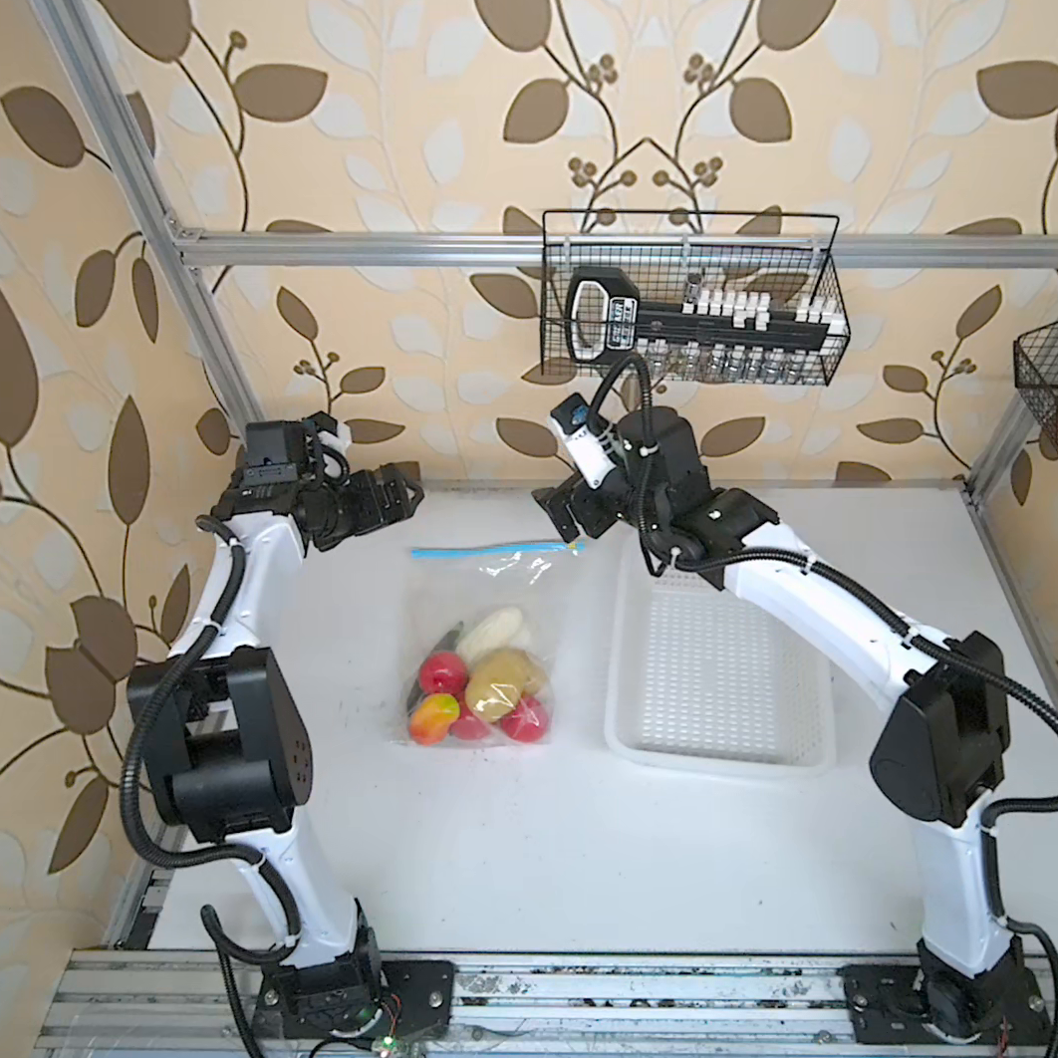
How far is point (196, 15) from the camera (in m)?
0.761
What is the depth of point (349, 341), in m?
1.059
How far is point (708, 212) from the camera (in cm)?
91.1
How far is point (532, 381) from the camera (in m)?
1.107
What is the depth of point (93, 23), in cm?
76.8
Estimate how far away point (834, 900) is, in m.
0.835
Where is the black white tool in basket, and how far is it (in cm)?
(607, 319), 84.9 cm
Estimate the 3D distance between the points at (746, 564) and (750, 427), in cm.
63.0
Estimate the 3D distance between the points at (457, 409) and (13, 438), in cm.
57.2
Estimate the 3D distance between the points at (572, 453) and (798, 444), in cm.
58.7
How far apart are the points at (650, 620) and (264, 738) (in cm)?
64.5
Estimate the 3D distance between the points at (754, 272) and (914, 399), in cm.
35.9
